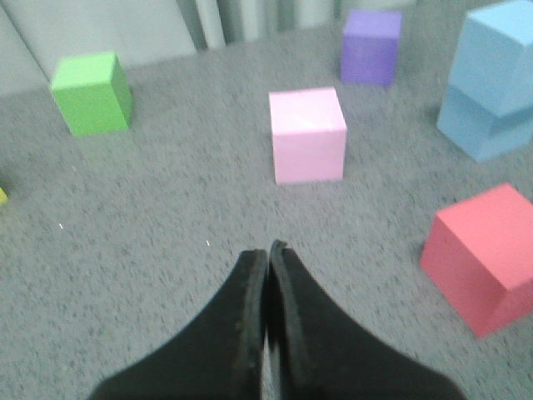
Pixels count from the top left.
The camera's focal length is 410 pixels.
Q1. Zoomed in at the top of this image and scrolling down, which of the pink cube at pixel (308, 120) or the lilac cube at pixel (371, 33) comes into view first?
A1. The lilac cube

Q2. If a caption for this image read 'the lilac cube at pixel (371, 33) is on the left, the blue block at pixel (491, 70) is on the right', would the caption contain an error?
A2. No

Q3. Is less or more of the blue block at pixel (491, 70) found on the photo's right half than on its left half?
A3. More

